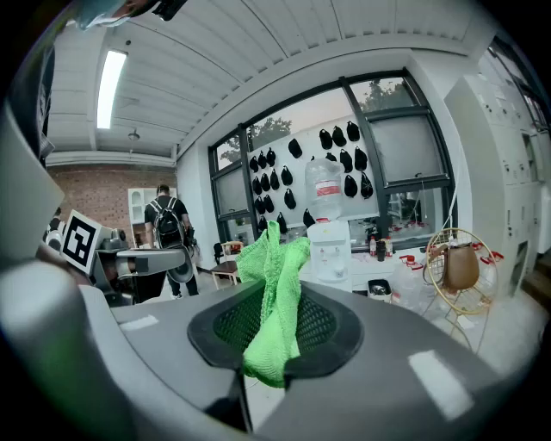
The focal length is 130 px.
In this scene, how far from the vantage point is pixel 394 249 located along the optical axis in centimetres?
110.5

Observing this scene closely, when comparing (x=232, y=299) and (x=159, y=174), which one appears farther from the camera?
(x=159, y=174)

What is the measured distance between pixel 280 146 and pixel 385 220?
5.176 feet

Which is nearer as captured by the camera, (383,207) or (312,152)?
(383,207)

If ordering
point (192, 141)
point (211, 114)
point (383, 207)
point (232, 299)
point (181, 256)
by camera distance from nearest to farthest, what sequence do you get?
point (232, 299), point (181, 256), point (383, 207), point (211, 114), point (192, 141)

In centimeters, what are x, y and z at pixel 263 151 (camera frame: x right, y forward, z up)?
(-20.0, 180.7, 98.6)

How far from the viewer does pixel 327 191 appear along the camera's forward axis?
0.871m

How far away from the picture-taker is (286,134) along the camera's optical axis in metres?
1.627

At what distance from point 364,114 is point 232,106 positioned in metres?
1.808

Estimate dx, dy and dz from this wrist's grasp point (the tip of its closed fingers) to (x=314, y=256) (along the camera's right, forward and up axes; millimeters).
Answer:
(292, 839, -245)

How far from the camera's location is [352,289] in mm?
1094

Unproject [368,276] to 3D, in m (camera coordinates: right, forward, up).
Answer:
(0.864, 1.023, -0.569)

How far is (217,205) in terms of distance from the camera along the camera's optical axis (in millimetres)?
2385

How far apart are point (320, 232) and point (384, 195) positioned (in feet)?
2.873

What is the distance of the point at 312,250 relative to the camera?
95.3cm

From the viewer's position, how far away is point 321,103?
1323 mm

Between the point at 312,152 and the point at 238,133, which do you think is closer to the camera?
the point at 312,152

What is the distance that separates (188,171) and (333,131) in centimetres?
276.2

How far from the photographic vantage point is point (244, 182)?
1.928 m

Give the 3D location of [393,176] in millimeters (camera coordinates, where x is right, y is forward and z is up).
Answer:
(1194, 1030, 421)

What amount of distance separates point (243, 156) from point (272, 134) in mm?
564

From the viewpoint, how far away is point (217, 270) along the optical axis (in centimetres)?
146.7

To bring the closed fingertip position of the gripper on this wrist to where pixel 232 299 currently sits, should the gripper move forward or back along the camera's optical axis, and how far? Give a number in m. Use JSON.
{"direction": "back", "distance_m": 0.036}

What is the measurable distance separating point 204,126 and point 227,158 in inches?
29.92

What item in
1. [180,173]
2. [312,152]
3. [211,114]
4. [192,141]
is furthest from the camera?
[180,173]

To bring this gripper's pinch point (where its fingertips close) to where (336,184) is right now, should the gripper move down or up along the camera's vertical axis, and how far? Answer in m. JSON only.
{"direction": "up", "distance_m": 0.288}

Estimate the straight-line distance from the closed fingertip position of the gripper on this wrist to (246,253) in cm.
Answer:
3.0
